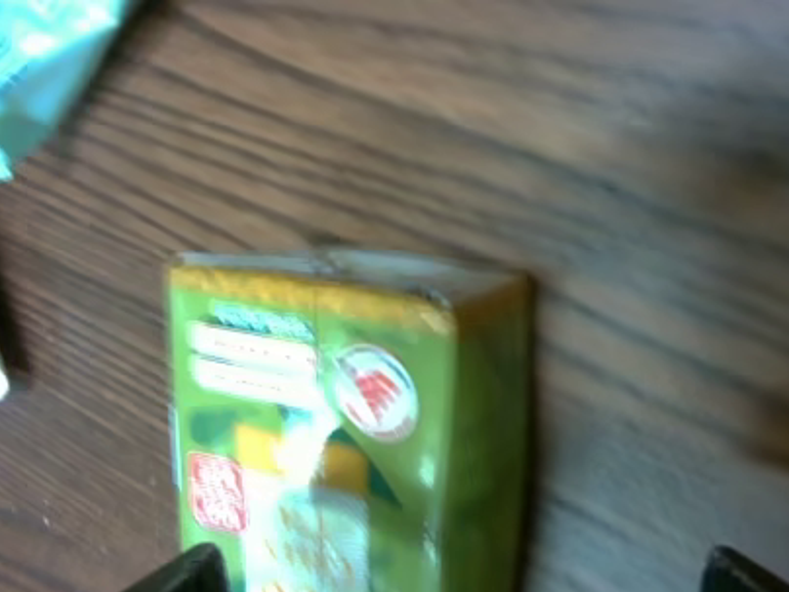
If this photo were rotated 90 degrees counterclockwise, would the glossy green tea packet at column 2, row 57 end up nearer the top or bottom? bottom
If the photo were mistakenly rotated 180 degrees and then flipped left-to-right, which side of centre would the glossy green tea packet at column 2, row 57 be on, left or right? left
